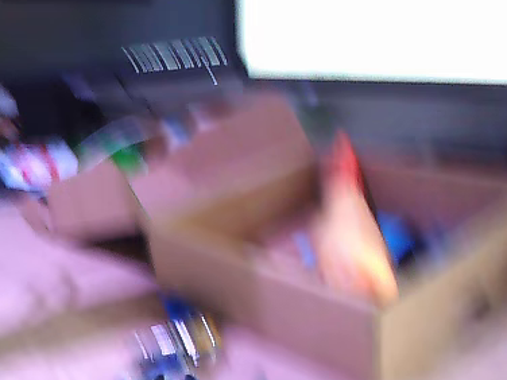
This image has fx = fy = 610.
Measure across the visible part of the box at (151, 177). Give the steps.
Actual size ≈ 28.5 cm
Edge pixels: (39, 230), (293, 111)
Size in pixels = sqrt((293 - 39)^2 + (230 - 111)^2) = 280 px
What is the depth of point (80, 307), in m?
0.511
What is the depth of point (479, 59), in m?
0.499
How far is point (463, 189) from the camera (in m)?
0.469
